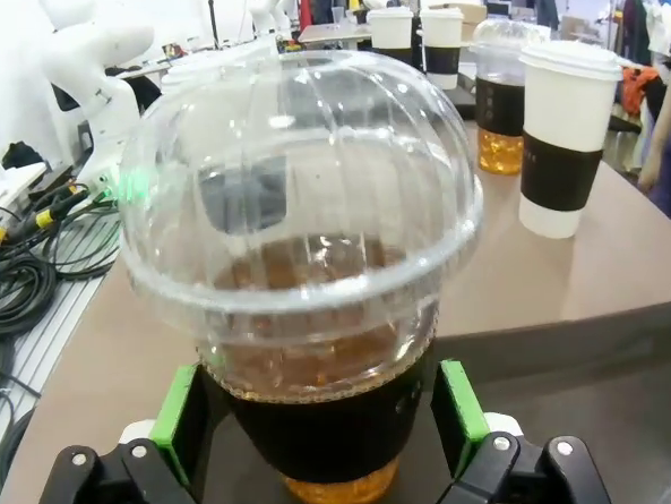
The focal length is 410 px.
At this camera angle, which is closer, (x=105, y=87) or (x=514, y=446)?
(x=514, y=446)

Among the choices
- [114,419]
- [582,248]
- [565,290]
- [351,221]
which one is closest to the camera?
[351,221]

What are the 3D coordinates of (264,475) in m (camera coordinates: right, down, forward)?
(-0.035, 0.112, 0.183)

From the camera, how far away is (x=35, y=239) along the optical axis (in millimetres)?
652

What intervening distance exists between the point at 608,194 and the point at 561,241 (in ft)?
0.484

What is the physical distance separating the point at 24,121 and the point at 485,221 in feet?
11.169

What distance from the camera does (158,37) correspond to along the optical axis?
7.289 ft

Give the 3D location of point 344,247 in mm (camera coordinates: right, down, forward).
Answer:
(2, -1, 80)

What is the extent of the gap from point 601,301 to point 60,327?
2.132ft

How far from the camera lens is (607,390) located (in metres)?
0.200

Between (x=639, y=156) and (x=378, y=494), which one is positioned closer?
(x=378, y=494)

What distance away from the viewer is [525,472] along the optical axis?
8.5 cm

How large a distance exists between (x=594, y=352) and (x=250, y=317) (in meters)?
0.233

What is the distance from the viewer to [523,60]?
28.2cm

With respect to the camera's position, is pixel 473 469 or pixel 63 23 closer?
pixel 473 469

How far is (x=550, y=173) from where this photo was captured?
12.05 inches

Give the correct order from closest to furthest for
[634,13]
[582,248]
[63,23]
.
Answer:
[582,248] → [63,23] → [634,13]

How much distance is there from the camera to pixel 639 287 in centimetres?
27.2

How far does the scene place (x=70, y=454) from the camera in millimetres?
76

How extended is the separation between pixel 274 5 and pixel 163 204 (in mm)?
2465

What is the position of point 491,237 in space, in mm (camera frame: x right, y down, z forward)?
(137, -13, 344)

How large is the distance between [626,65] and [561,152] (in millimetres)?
2150

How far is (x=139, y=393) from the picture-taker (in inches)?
9.09
